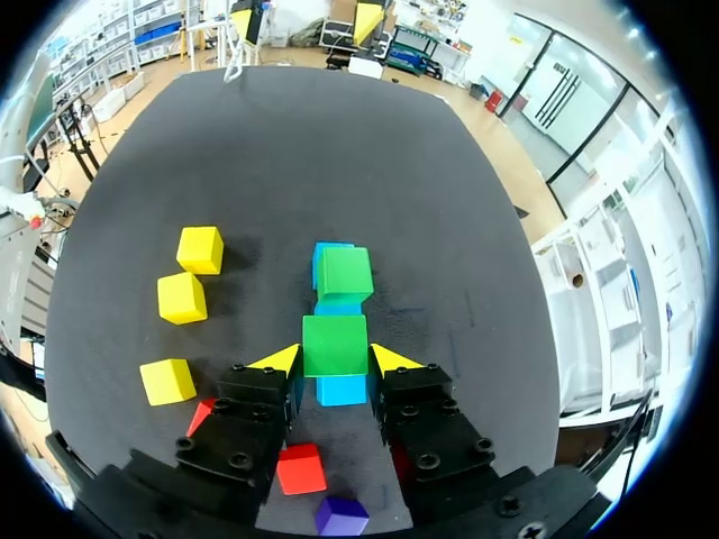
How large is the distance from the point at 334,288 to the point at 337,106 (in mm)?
336

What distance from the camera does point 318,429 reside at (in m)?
0.146

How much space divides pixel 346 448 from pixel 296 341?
0.097 m

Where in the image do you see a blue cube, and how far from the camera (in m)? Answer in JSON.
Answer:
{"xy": [340, 390], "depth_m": 0.137}

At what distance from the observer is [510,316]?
22.8cm

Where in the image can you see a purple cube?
[340, 517]

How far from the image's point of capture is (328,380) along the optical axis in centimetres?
13.8

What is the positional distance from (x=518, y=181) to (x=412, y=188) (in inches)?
102.28

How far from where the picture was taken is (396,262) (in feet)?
0.732

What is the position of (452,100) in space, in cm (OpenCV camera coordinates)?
(154.0, -231.3, 255.9)

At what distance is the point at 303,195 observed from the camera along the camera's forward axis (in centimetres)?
23.4

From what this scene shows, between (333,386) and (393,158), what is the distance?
0.280 meters

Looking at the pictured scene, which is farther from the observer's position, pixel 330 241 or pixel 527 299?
pixel 527 299

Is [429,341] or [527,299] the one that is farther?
[527,299]

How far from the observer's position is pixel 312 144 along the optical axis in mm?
274

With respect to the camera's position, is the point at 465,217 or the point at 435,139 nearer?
the point at 465,217

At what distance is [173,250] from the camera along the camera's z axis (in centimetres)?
17.8

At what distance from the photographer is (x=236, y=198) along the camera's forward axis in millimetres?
216

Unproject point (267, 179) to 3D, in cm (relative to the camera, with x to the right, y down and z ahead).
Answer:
(-8.2, -8.9, 23.4)
